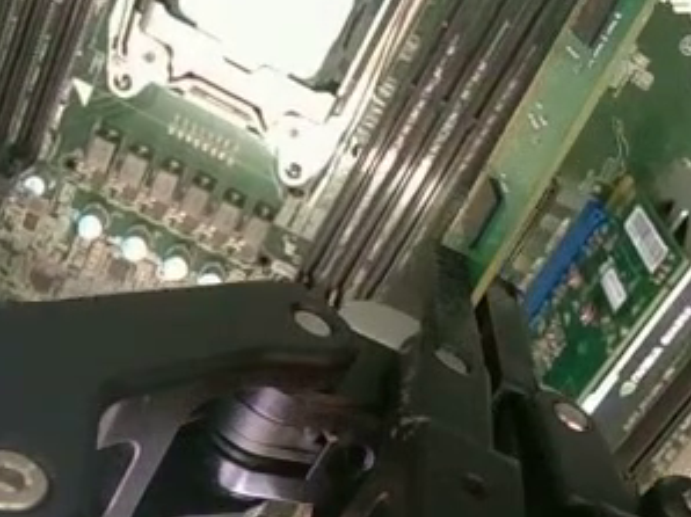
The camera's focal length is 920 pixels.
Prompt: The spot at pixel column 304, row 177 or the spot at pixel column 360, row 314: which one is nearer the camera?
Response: Looks like the spot at pixel column 360, row 314.

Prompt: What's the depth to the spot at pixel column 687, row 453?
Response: Somewhere near 30.9 centimeters.

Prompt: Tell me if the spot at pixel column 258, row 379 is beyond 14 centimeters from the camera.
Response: no

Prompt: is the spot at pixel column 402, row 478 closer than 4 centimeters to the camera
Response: no

